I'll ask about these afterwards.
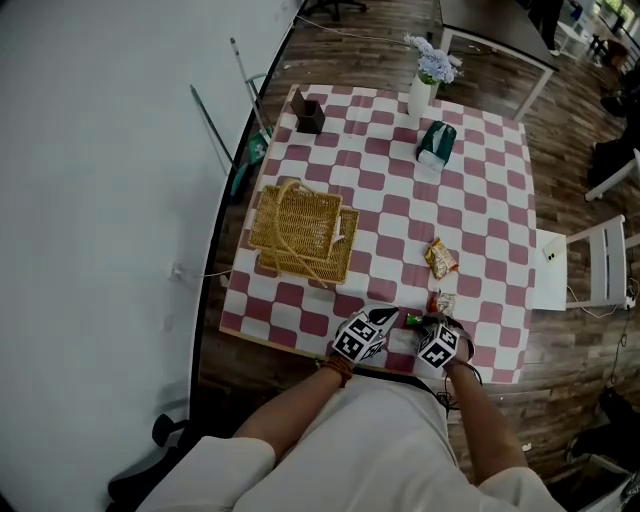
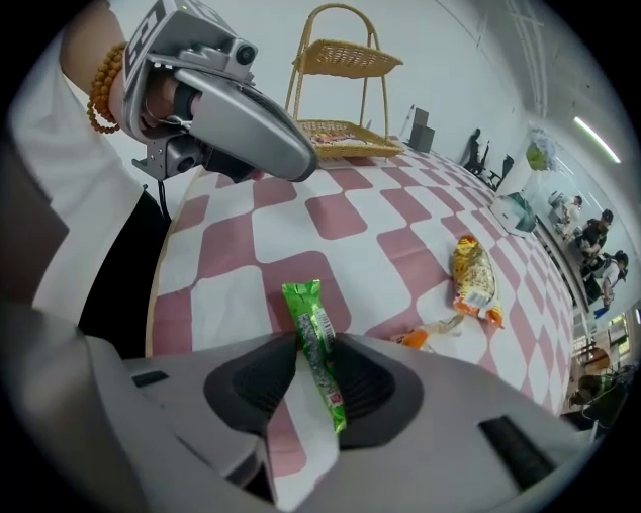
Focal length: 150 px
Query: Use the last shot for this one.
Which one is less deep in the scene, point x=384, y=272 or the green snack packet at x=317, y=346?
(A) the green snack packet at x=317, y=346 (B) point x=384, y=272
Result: A
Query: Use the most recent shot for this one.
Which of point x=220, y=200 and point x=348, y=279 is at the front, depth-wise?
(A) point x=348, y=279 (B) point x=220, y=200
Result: A
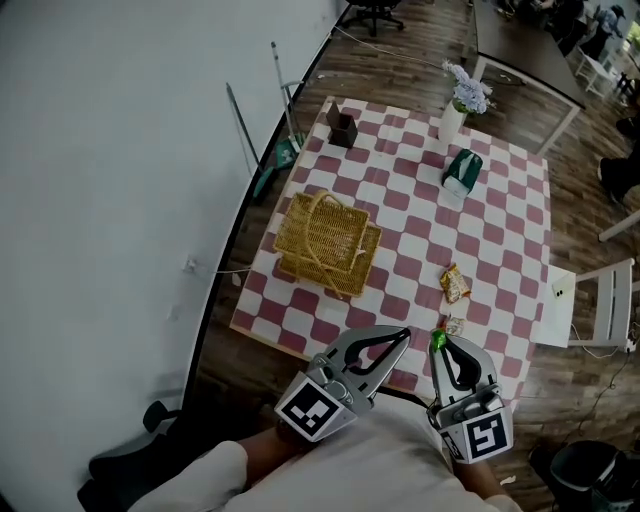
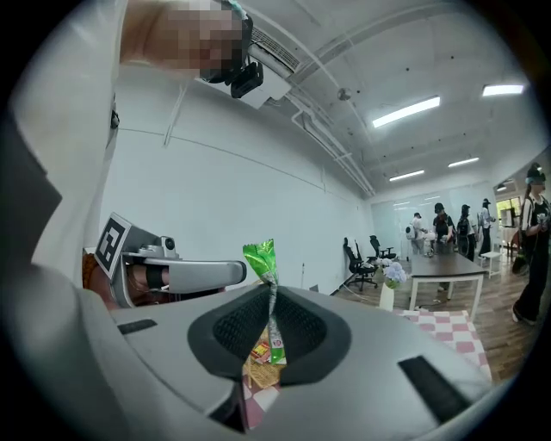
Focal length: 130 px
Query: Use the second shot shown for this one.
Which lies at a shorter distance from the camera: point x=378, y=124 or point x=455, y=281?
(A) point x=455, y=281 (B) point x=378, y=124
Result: A
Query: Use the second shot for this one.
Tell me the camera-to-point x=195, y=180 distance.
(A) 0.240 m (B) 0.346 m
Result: A
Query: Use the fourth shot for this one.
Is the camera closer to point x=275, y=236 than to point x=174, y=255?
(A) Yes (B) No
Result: B
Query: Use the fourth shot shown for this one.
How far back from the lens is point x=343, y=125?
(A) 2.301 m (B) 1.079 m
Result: A
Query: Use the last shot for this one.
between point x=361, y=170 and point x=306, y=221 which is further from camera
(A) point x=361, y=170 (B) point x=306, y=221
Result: A
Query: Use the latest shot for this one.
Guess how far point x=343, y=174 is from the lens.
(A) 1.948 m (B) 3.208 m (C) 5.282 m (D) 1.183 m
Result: B
